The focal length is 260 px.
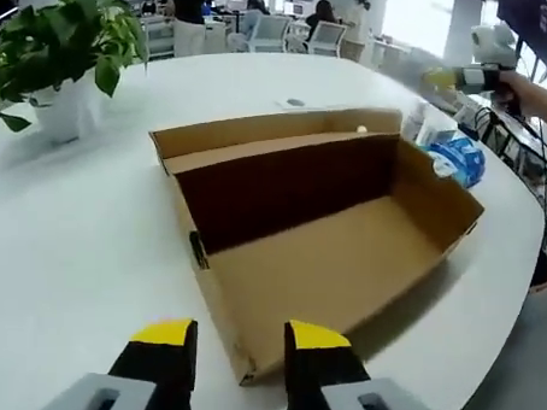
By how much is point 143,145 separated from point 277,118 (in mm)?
219

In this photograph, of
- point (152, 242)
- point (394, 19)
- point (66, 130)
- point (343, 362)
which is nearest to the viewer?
point (343, 362)

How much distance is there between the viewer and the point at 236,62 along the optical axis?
791 mm

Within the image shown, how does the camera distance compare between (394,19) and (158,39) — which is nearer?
(158,39)

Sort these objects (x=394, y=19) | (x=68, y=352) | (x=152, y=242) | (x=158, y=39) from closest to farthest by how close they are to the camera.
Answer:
1. (x=68, y=352)
2. (x=152, y=242)
3. (x=158, y=39)
4. (x=394, y=19)

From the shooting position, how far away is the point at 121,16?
11.62 inches

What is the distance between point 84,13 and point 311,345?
45.4 cm

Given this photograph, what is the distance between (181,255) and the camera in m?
0.238

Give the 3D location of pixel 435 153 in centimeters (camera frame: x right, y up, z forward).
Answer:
(30.7, 9.3, 40.0)

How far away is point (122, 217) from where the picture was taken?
25.8 centimetres

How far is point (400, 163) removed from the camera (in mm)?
311

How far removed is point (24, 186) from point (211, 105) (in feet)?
1.311

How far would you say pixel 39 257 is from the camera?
19.4cm

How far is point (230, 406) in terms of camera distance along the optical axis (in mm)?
146

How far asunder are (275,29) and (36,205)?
8.833 ft

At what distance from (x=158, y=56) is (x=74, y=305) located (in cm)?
305.2

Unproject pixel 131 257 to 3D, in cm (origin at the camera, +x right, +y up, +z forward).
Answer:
(-14.2, -5.4, 22.5)

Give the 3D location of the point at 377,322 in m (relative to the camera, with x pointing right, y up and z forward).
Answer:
(0.103, -0.111, 0.212)

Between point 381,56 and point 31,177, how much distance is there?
4.855 metres

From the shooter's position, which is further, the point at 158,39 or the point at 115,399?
the point at 158,39

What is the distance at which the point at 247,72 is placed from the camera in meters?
0.692

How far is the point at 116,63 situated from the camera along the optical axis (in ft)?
1.022

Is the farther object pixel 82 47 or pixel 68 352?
pixel 82 47
